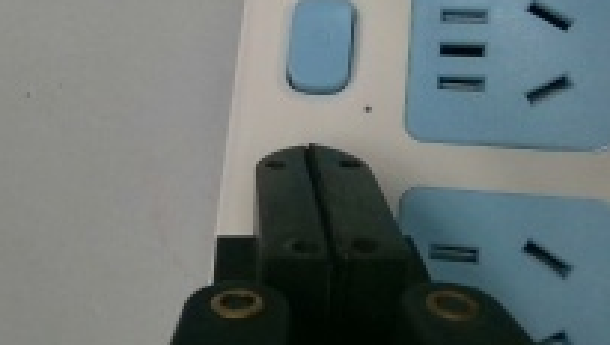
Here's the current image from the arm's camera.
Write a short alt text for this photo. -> A black gripper reaching over a white and blue power strip on a grey surface.
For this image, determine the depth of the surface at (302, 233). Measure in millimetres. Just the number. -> 77
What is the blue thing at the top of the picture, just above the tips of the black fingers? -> It is a blue rounded button that looks like a switch.
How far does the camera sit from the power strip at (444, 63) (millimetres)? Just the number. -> 115
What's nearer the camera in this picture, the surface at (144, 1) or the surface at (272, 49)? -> surface at (272, 49)
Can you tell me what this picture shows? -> A black robot gripper with its fingers close together is over a white power strip with blue sockets and a blue button, next to a plain grey surface.
